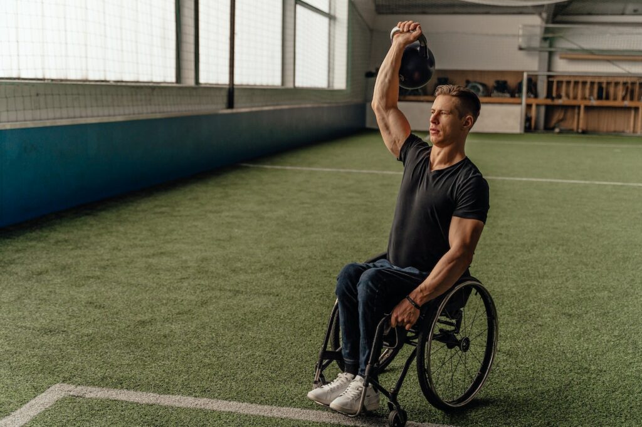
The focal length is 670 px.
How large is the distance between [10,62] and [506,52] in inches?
611

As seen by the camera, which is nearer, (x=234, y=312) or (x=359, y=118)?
(x=234, y=312)

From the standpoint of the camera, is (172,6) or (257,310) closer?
(257,310)

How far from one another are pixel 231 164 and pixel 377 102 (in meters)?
7.06

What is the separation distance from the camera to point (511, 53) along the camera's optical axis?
18625 millimetres

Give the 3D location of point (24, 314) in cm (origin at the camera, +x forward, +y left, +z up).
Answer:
(332, 146, -50)

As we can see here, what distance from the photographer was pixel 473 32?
61.2 feet

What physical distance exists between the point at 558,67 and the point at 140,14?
46.3ft

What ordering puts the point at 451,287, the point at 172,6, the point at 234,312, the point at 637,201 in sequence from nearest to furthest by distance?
the point at 451,287 → the point at 234,312 → the point at 637,201 → the point at 172,6

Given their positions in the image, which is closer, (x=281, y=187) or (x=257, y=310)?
(x=257, y=310)

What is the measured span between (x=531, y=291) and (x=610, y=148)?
10.7 metres

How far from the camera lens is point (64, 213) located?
5820mm

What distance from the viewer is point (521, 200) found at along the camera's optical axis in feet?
22.6

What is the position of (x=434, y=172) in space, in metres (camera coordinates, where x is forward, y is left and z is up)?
(2.30, -0.39, 0.14)

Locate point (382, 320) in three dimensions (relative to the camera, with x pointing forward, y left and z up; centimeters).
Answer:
(214, -20, -34)

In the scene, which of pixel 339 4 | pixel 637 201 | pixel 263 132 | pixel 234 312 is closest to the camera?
pixel 234 312

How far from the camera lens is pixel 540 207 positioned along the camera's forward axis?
6520 millimetres

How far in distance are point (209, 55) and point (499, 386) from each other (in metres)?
7.75

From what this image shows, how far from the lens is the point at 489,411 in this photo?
2398 millimetres

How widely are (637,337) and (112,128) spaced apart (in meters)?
5.26

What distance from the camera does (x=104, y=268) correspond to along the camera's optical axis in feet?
13.7

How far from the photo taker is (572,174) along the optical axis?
8.95 metres

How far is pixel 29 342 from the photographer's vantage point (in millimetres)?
2961
